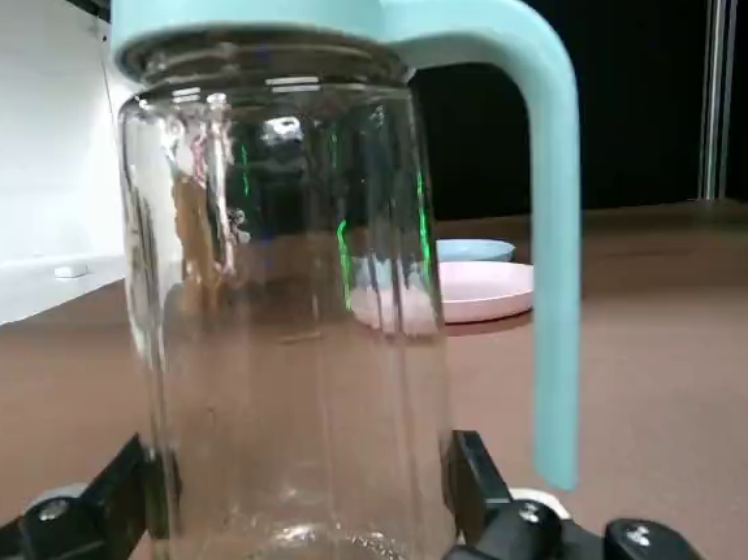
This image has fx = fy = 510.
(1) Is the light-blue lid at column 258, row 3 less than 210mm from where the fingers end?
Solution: yes
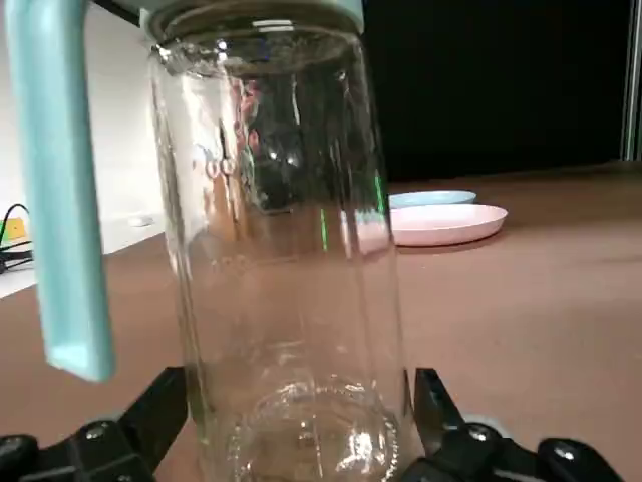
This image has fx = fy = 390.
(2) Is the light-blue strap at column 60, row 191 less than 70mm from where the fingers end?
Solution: no
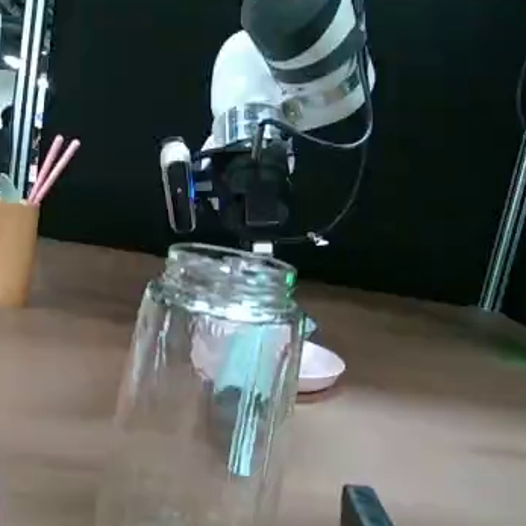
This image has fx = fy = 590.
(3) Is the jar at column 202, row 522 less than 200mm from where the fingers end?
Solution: yes
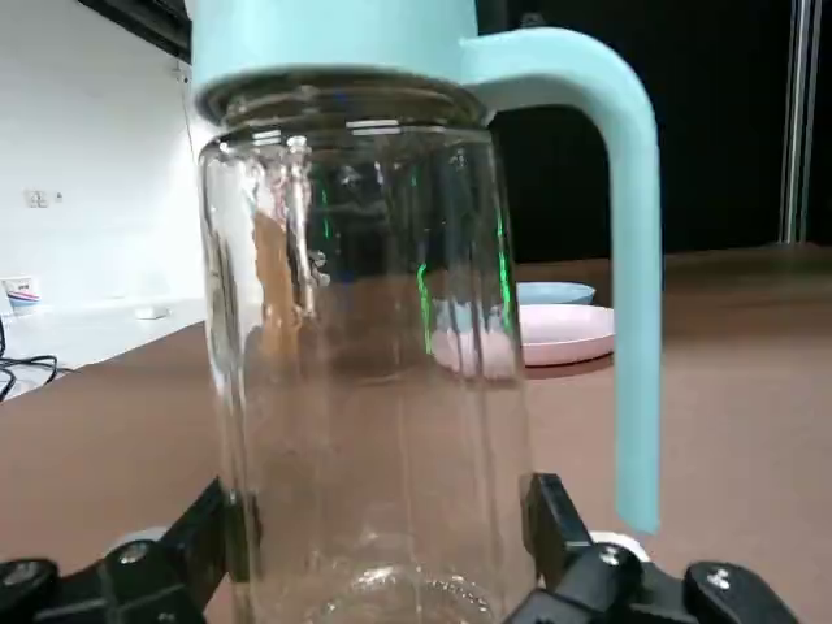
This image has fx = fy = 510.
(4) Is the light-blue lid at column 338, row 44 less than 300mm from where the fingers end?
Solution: yes
